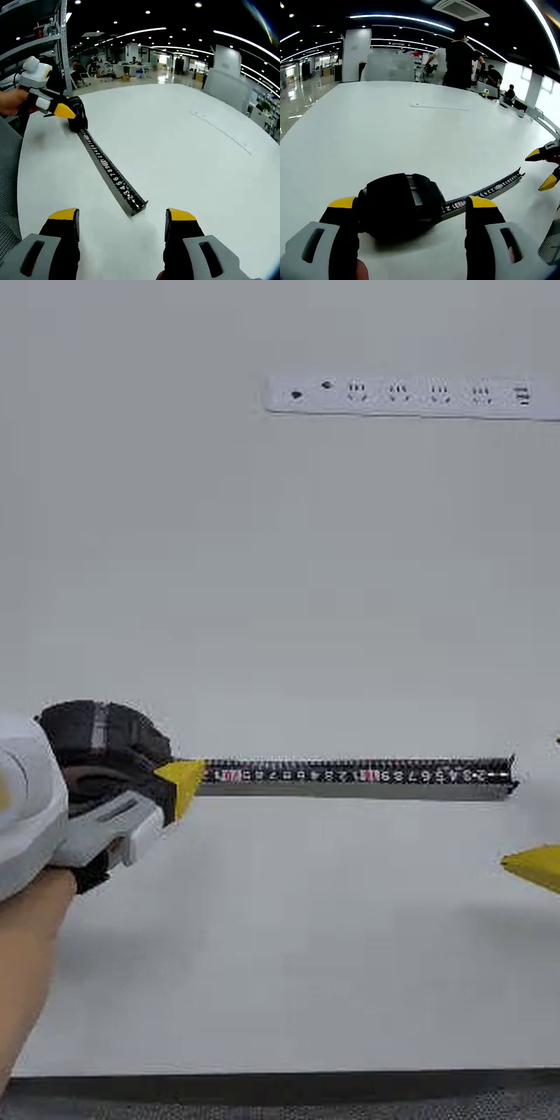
Is the separation between the surface at (64, 113) and the camera under 10 cm?
nope
Is the separation between the surface at (34, 145) and the camera under 60 cm?
yep
Is the separation between the surface at (151, 250) and the camera under 20 cm?
yep
Is the separation between the surface at (35, 159) and the camera under 10 cm?
nope
Is the separation between the surface at (101, 215) and the camera under 33 cm?
yep
Is the separation between the surface at (165, 55) and the camera under 280 cm?
nope
How far is it from the surface at (165, 55) over to the surface at (151, 250)? Tell me briefly.
Around 680.5 cm, point to point.
